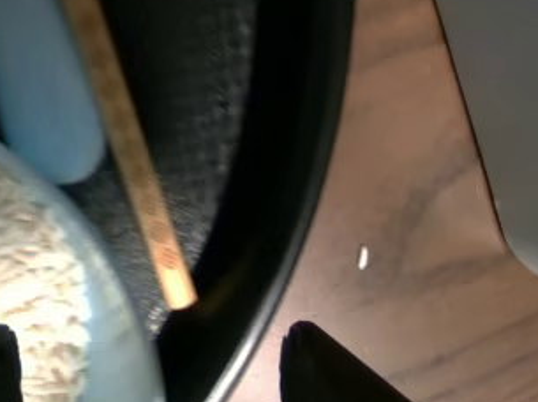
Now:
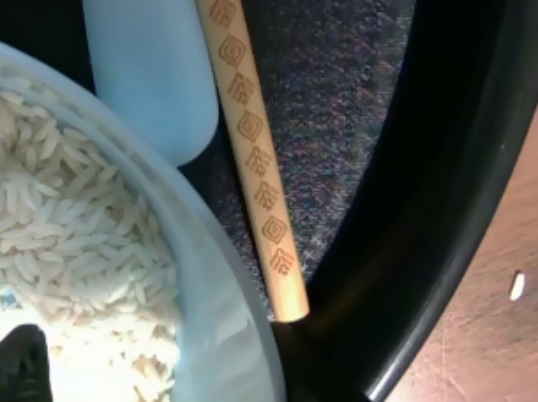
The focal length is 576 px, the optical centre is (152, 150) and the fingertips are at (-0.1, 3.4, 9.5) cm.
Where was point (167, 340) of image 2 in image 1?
[80, 326]
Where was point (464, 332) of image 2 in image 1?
[326, 299]
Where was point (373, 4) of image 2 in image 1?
[220, 40]
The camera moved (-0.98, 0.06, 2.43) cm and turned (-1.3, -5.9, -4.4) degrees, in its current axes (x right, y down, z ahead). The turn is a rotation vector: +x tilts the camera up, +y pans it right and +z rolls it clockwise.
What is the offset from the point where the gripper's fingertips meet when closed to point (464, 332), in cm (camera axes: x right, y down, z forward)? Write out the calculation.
Same point in image 1: (326, 299)
Lens distortion: small
Corrected for the turn = (326, 299) rotated by (1.3, 5.9, 4.4) degrees = (380, 306)
Shift in x = 380 − 464 = -84 px
Pixels from centre = 380 − 152 = 228 px
Depth = (focal length × move right − pixels from centre × move ahead) ÷ shift = (576 × (-0.98) − 228 × 2.43) ÷ (-84) = (-564.48 − 554.04) ÷ (-84) = -1118.52 ÷ (-84) = 13.3 cm
Right of the camera = (x − centre x) × depth ÷ focal length = (464 − 152) × 13.3 ÷ 576 = 7.2 cm
Down from the camera = (y − centre y) × depth ÷ focal length = (332 − 150) × 13.3 ÷ 576 = 4.2 cm
Offset = (right, down, depth) − fingertips = (7.2, 4.2, 13.3) − (-0.1, 3.4, 9.5) = (7.3, 0.8, 3.8) cm
Between the fingers? no
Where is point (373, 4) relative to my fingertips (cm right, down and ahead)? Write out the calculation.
Same point in image 1: (220, 40)
Lens distortion: small
Corrected for the turn = (220, 40) rotated by (1.3, 5.9, 4.4) degrees = (291, 32)
Shift in x = 291 − 373 = -82 px
Pixels from centre = 291 − 152 = 139 px
Depth = (focal length × move right − pixels from centre × move ahead) ÷ shift = (576 × (-0.98) − 139 × 2.43) ÷ (-82) = (-564.48 − 337.77) ÷ (-82) = -902.25 ÷ (-82) = 11.0 cm
Right of the camera = (x − centre x) × depth ÷ focal length = (373 − 152) × 11.0 ÷ 576 = 4.2 cm
Down from the camera = (y − centre y) × depth ÷ focal length = (4 − 150) × 11.0 ÷ 576 = -2.8 cm
Offset = (right, down, depth) − fingertips = (4.2, -2.8, 11.0) − (-0.1, 3.4, 9.5) = (4.3, -6.2, 1.5) cm
Between the fingers? no
